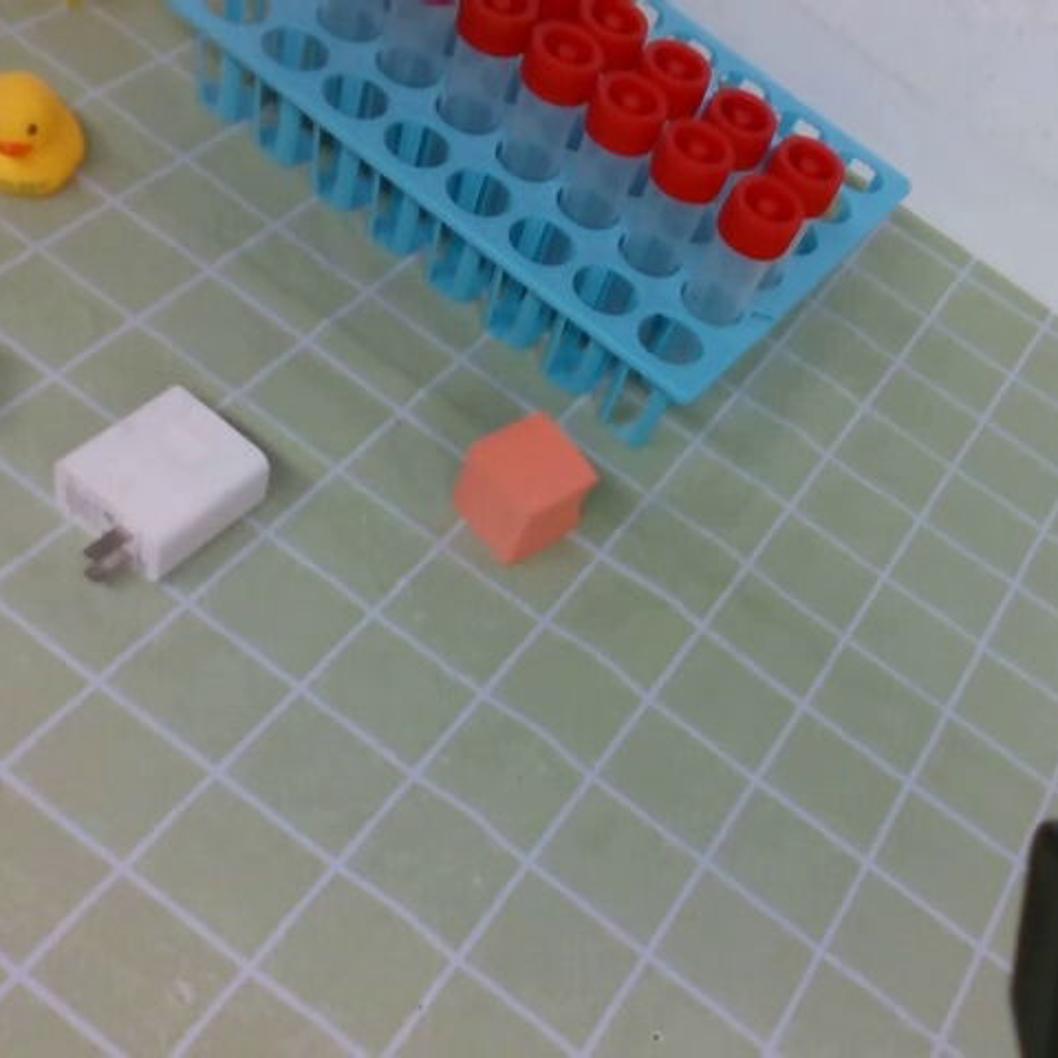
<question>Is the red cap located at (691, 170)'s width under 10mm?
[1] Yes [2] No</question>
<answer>2</answer>
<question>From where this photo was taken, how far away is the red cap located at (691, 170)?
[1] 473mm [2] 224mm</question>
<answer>1</answer>
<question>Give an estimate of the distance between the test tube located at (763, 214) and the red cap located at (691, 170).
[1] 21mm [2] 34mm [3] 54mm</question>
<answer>2</answer>
